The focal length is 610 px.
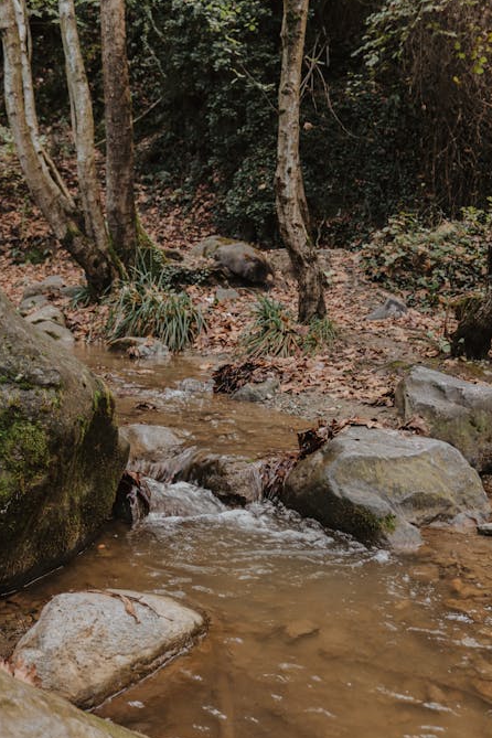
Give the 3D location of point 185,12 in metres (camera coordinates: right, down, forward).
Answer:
(-1.44, -8.52, 14.65)

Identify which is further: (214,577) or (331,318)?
(331,318)

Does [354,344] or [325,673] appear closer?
[325,673]

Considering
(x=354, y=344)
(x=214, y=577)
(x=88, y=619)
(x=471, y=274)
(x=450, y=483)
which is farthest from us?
(x=471, y=274)

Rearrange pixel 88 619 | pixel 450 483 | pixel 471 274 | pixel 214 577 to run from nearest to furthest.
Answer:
pixel 88 619, pixel 214 577, pixel 450 483, pixel 471 274

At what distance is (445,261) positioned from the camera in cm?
1077

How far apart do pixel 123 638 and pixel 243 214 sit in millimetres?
12272

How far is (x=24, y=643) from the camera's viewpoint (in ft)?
7.56

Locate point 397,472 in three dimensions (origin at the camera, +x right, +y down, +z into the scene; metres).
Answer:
(1.01, 0.69, 4.01)

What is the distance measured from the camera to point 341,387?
6.79m

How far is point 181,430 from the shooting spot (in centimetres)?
551

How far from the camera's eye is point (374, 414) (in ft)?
19.4

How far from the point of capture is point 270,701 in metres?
2.26

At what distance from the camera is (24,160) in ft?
33.1

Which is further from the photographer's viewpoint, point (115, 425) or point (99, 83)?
point (99, 83)

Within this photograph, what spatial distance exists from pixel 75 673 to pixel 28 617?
0.64 meters

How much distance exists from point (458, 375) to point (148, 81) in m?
15.2

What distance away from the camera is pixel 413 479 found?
4.01m

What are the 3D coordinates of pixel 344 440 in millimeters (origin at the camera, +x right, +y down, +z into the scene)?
(699, 508, 4275)

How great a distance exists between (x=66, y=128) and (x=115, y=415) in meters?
17.5

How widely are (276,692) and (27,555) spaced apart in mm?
1362

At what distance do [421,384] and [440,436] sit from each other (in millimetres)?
640

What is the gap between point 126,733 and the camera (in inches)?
65.2
